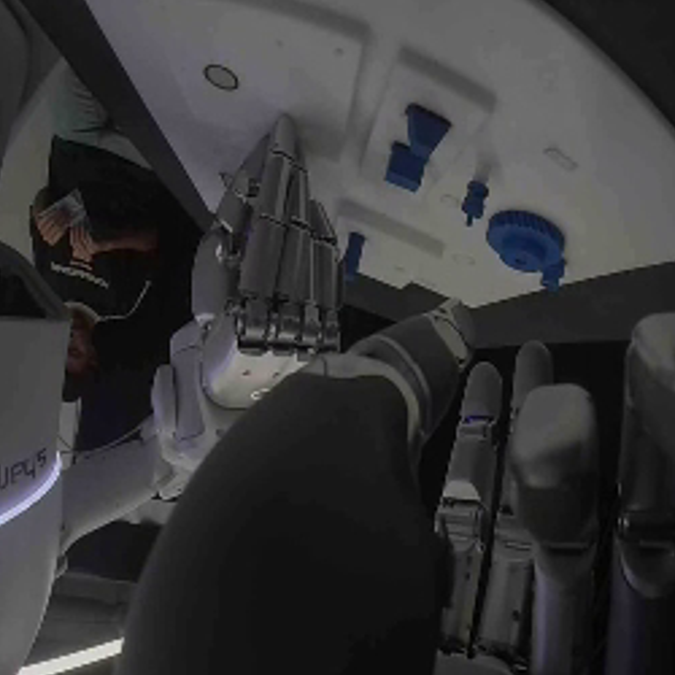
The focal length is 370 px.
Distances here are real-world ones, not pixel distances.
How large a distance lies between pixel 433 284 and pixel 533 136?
1.030 feet

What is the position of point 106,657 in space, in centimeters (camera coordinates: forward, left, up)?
(177.0, 161.2, -153.1)

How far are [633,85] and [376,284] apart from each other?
491 millimetres

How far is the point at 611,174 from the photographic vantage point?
162mm

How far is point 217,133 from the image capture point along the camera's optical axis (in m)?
0.288

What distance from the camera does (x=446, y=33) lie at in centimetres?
14.1

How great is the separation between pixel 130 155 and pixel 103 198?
18.4 centimetres

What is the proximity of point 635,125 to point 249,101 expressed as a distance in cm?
21.3

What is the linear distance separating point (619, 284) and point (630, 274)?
0.026 m

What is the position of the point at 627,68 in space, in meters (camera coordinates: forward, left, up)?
(0.112, -0.114, 0.100)

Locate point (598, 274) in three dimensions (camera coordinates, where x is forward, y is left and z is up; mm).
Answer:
(258, -213, 54)

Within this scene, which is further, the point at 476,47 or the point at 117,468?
the point at 117,468

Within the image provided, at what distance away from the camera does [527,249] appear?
0.246m

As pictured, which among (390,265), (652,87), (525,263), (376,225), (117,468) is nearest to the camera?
(652,87)

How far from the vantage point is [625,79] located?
0.116m

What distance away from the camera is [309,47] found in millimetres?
166

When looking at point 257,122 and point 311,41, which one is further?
point 257,122

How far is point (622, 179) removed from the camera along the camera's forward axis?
0.523ft

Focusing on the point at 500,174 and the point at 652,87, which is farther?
the point at 500,174

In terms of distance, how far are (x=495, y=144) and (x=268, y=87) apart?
13.2cm

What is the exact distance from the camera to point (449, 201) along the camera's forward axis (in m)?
0.273

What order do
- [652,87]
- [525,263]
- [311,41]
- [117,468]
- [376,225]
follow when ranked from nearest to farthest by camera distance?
[652,87], [311,41], [525,263], [376,225], [117,468]

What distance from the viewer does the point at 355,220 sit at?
344mm
